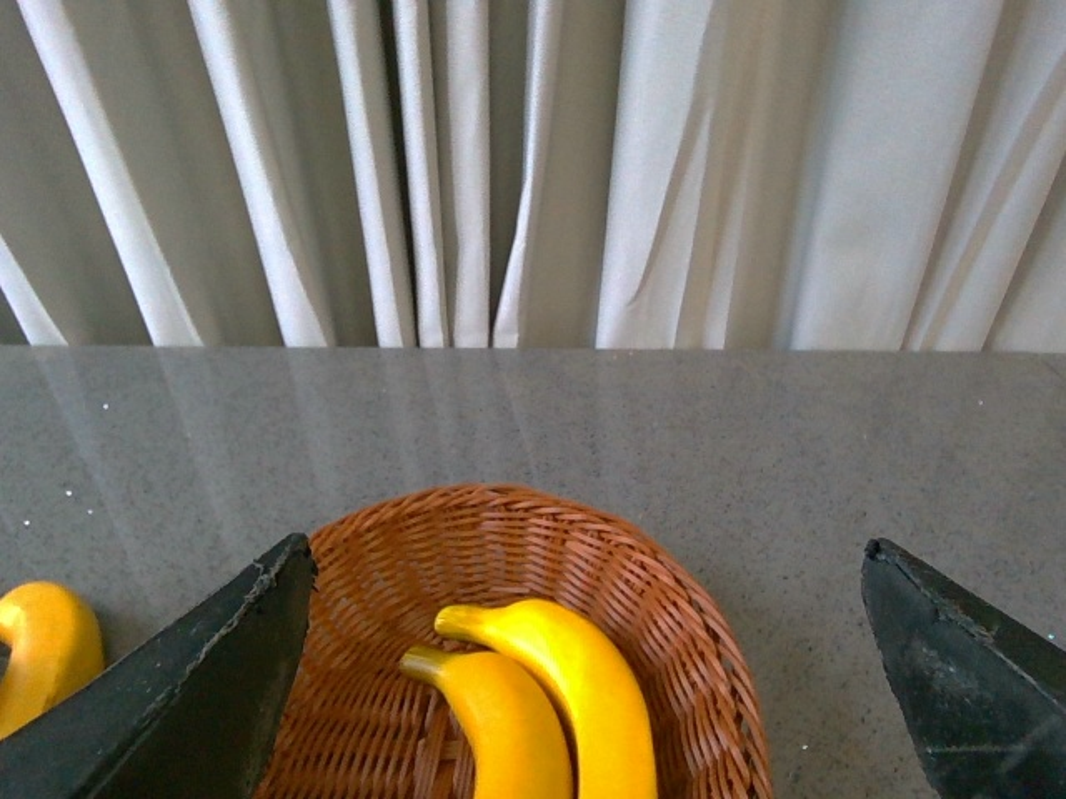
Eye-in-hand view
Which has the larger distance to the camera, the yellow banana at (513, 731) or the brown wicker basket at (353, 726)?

The brown wicker basket

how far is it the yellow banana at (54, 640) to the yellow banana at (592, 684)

266 millimetres

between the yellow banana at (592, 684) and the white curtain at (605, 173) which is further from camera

The white curtain

